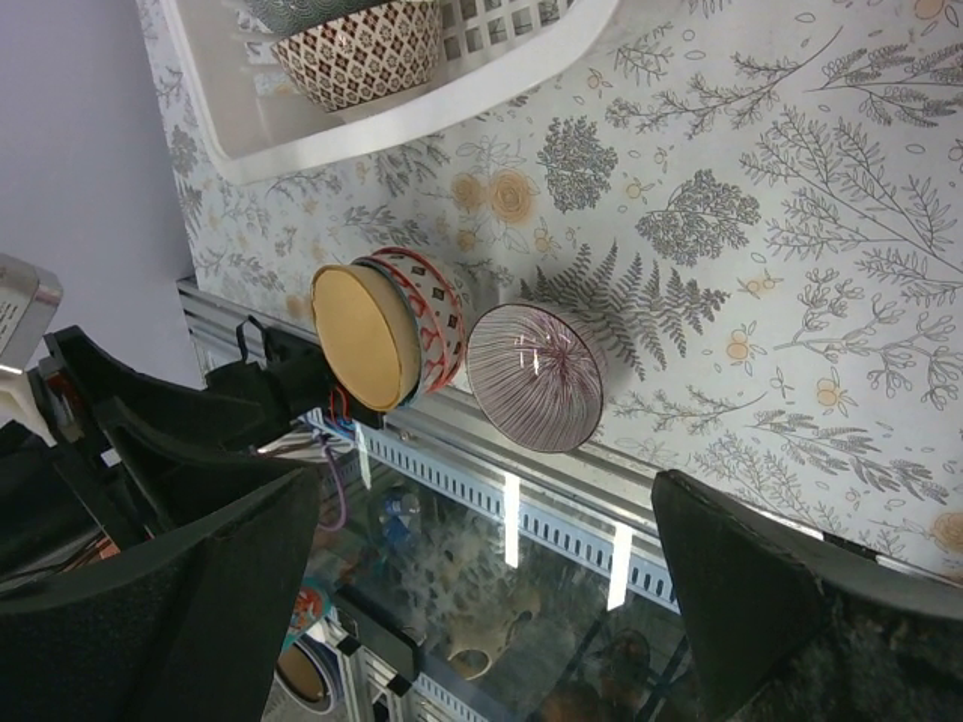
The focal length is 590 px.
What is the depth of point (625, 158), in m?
0.376
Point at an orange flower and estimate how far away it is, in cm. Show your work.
Location: (513, 203)
Endpoints: (512, 170), (512, 223)
Span in the image = 223 - 170 = 53 px
Physical span ≈ 3.8 cm
Distance from the camera = focal length · physical span / span in the image = 590 · 3.8 / 53 = 42.3 cm
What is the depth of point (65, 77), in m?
0.652
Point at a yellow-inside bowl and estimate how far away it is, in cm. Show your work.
Location: (363, 319)
Endpoints: (334, 267), (400, 400)
Span in the image = √((400 - 334)² + (400 - 267)²) = 148 px
Physical span ≈ 10.8 cm
Distance from the camera = focal length · physical span / span in the image = 590 · 10.8 / 148 = 43.1 cm
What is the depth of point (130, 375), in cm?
32.9
